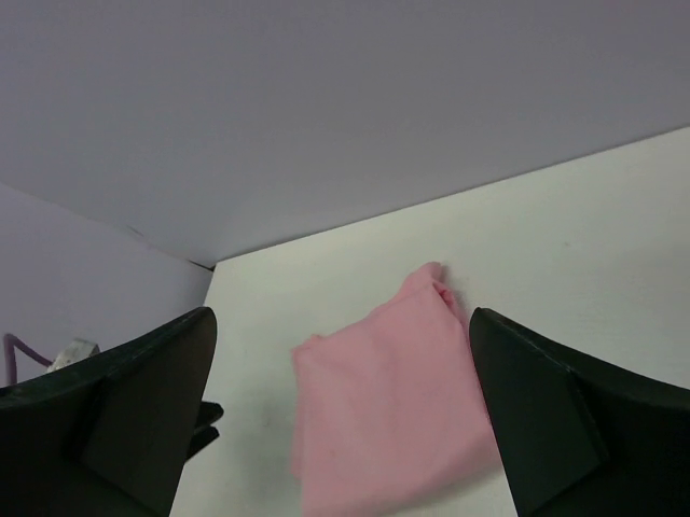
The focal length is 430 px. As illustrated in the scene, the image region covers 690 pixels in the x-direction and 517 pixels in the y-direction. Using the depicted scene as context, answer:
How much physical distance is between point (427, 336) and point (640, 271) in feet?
0.636

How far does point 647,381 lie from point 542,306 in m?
0.314

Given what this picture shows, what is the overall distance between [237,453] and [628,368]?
470mm

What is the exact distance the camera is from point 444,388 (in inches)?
15.66

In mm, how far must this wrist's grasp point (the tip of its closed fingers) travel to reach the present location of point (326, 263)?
465

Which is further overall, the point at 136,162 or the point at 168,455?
the point at 136,162

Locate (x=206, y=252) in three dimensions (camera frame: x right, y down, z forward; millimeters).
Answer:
(-263, -9, 818)

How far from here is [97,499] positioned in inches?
3.15

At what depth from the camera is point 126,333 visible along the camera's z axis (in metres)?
0.761

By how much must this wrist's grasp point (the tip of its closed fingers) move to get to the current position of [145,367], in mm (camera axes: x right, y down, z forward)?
(-43, 7, -51)

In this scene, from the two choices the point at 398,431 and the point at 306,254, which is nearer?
the point at 398,431

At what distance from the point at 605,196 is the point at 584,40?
0.453 ft

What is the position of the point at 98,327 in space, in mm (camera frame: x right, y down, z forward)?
(-423, 123, 729)

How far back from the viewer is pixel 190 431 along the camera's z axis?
0.126 metres

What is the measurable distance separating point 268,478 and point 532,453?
48.2 cm

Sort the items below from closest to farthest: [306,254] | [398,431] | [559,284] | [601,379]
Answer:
[601,379] → [559,284] → [398,431] → [306,254]

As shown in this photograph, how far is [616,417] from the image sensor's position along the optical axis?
2.63 inches

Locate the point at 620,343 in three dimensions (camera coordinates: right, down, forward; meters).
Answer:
(0.210, 0.065, 0.318)

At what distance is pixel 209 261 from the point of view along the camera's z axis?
2.814 feet

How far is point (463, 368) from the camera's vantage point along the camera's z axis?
0.393 meters

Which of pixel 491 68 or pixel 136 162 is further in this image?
pixel 136 162

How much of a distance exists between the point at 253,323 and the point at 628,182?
52.5cm

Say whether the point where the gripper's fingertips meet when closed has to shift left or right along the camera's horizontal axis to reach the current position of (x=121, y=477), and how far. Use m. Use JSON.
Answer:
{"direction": "left", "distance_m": 0.044}

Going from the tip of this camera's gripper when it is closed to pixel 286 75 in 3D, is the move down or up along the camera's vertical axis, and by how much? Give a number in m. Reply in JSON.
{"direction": "up", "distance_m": 0.183}

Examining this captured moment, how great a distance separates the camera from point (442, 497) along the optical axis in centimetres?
35.8

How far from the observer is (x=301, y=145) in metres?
0.475

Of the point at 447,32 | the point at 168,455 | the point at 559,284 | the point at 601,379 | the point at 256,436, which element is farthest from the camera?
the point at 256,436
